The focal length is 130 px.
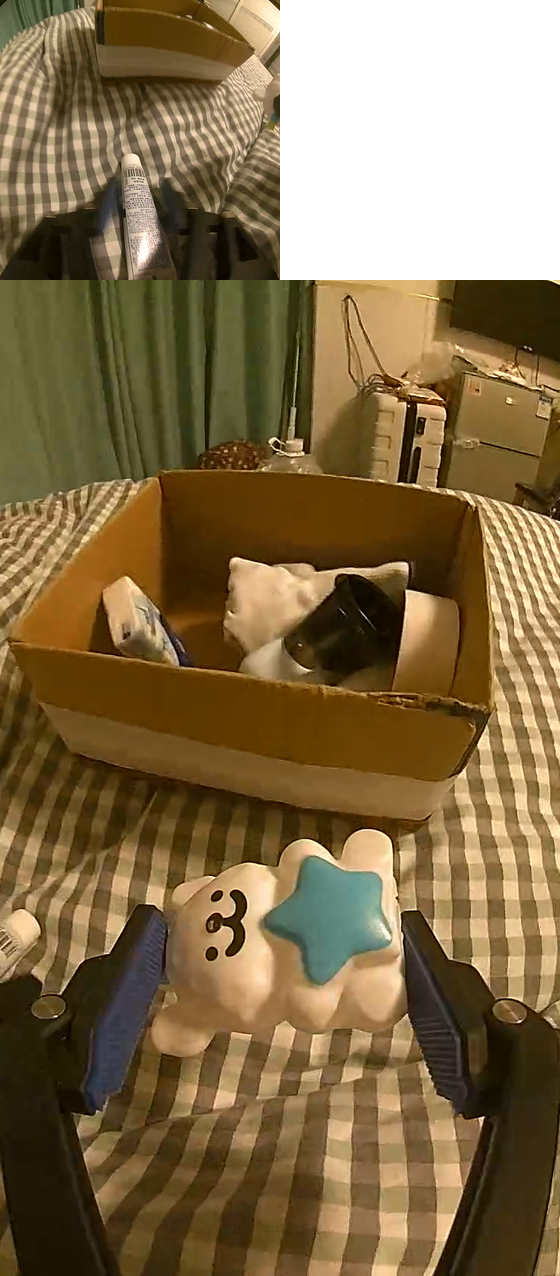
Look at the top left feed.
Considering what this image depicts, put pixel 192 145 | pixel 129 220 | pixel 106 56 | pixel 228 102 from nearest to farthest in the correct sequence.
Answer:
pixel 129 220 < pixel 106 56 < pixel 192 145 < pixel 228 102

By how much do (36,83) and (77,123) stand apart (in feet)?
0.244

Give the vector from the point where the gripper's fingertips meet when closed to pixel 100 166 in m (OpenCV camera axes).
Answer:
(-0.041, -0.014, 0.005)

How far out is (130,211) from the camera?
0.305ft

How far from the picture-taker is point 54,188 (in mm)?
108

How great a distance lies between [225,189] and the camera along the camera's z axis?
0.129m

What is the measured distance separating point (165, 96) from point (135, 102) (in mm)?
40

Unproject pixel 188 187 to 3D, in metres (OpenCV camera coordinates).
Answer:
(0.051, 0.049, 0.127)

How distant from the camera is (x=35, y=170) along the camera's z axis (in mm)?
97

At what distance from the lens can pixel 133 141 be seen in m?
0.147

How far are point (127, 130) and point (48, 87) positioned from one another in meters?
0.112

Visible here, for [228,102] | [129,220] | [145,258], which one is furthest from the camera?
[228,102]

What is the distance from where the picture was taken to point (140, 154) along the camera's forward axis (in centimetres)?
13.9

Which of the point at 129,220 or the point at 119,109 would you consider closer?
the point at 129,220

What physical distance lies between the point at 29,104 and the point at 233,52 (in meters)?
0.248

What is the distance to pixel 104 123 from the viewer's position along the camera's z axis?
0.477 ft

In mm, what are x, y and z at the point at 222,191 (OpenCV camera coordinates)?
(98, 59, 125)

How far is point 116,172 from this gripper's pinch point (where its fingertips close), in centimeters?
2.5

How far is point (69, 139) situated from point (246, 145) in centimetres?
25.3

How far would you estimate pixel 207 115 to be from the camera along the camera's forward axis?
0.172 metres

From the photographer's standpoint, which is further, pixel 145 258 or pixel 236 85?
pixel 236 85

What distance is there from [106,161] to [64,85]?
11.6 cm

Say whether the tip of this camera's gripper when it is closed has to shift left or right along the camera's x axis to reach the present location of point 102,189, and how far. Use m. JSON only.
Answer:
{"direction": "left", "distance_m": 0.036}

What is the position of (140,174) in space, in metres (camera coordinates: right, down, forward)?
(0.000, 0.031, 0.116)

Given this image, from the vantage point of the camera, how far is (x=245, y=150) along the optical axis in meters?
0.168

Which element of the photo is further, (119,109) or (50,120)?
(119,109)

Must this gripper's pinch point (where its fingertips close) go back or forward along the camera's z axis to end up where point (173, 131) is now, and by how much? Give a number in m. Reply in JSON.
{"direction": "forward", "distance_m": 0.023}
